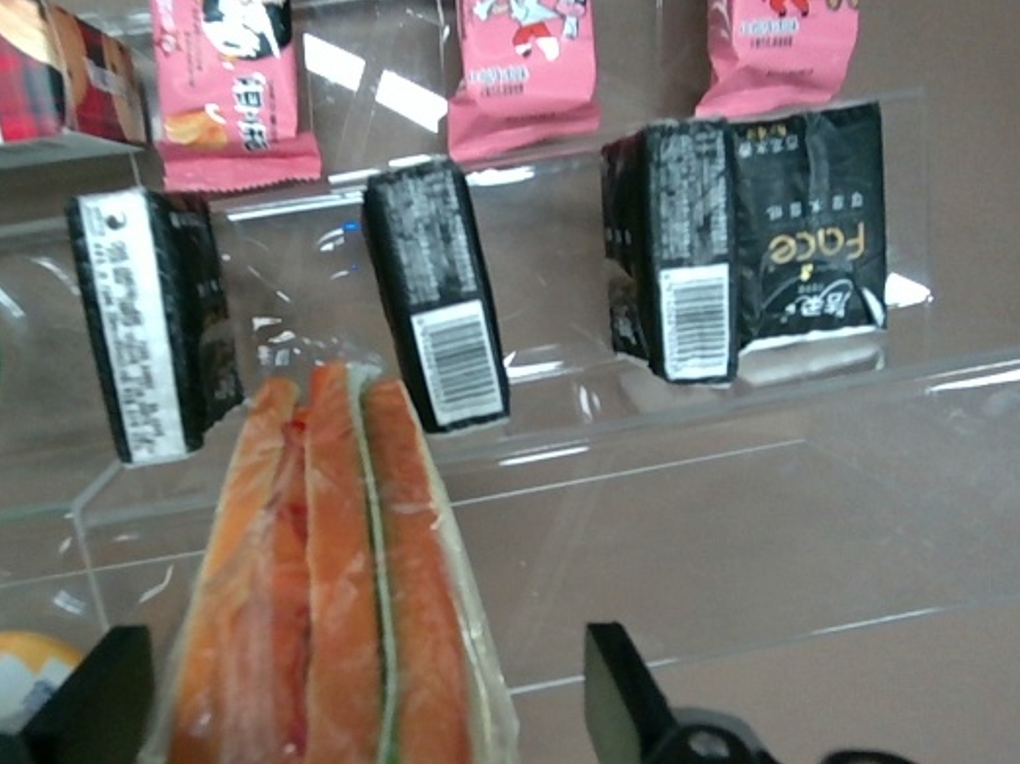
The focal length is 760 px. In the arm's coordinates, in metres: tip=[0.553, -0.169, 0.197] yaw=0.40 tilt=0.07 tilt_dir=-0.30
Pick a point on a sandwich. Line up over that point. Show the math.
Sandwich: at (327, 610)
Going straight down, the gripper lands at: (375, 632)
Error right in the picture ≈ -0.007 m
Error up in the picture ≈ 0.014 m
Picture right, in the arm's axes = (cos(yaw), sin(yaw)) = (cos(0.40), sin(0.40)) = (0.921, 0.389)
Picture up, in the arm's axes = (-sin(yaw), cos(yaw)) = (-0.389, 0.921)
Move = error right · picture right + error up · picture up = -0.007 · (0.921, 0.389) + 0.014 · (-0.389, 0.921) = (-0.012, 0.010) m
Goal = tip + move = (0.553, -0.169) + (-0.012, 0.010) = (0.541, -0.159) m
Distance to move = √((-0.012)² + 0.010²) = 0.016 m
Lined up before moving (within 0.02 m)? 0.016 < 0.02, so yes
